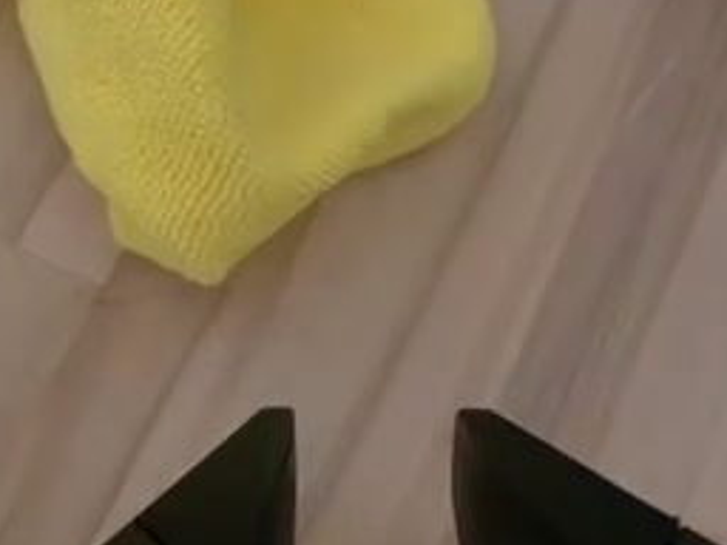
The distance from the camera to the spot at pixel <461, 395> comes out to 20.5 centimeters.
Comparing the spot at pixel <103, 248> and the spot at pixel <222, 75>, the smaller distance from the camera belongs to the spot at pixel <222, 75>.
The camera sees the spot at pixel <49, 63> at a depth of 18.6 centimeters.
The spot at pixel <18, 171> has a depth from the camera of 21.0 centimeters.
As the crow flies, the spot at pixel <103, 248> to the spot at pixel <49, 63> is 4.3 centimeters.
